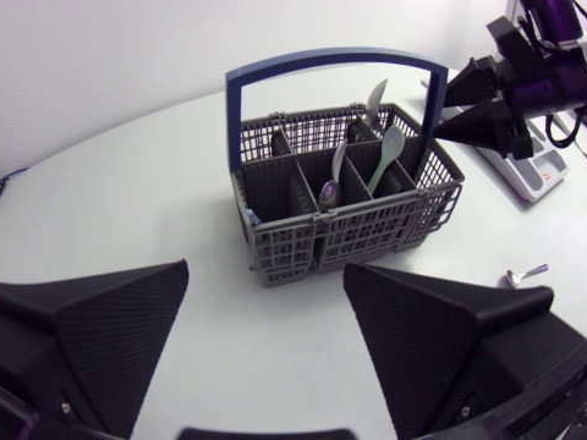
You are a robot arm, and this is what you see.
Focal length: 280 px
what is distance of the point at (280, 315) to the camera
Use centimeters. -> Approximately 28.0 centimeters.
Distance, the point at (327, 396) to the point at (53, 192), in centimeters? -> Approximately 56.0 centimeters.
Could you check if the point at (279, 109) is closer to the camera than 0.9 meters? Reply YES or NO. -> YES.
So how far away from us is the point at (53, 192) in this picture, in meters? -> Approximately 0.382 meters.
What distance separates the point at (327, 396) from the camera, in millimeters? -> Approximately 228 millimeters.
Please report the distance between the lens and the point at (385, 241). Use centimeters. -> Approximately 28.7 centimeters.
